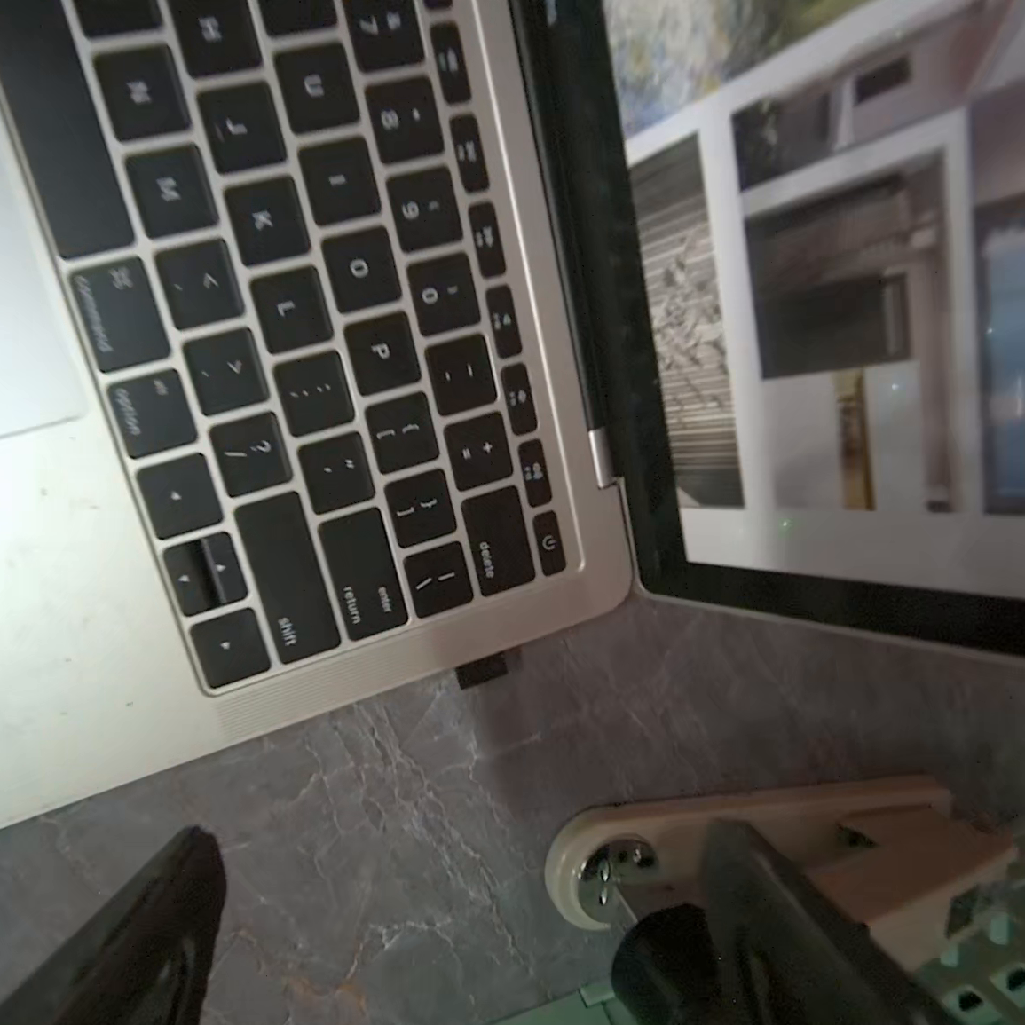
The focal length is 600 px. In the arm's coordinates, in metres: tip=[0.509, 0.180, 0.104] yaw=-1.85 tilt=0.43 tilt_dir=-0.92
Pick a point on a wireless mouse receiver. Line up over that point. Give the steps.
Wireless mouse receiver: at (486, 667)
Spot straight below the gripper: (390, 686)
Error right in the image ≈ 0.029 m
Error up in the image ≈ 0.001 m
Image right, in the arm's axes = (cos(yaw), sin(yaw)) = (cos(-1.85), sin(-1.85)) = (-0.276, -0.961)
Image up, in the arm's axes = (-sin(yaw), cos(yaw)) = (0.961, -0.276)
Move = error right * image right + error up * image up = 0.029 * (-0.276, -0.961) + 0.001 * (0.961, -0.276) = (-0.007, -0.028) m
Target = tip + move = (0.509, 0.180) + (-0.007, -0.028) = (0.502, 0.152) m
Length of the move = sqrt((-0.007)^2 + (-0.028)^2) = 0.029 m
Lined up before the move (within 0.02 m)? 0.029 >= 0.02, so no
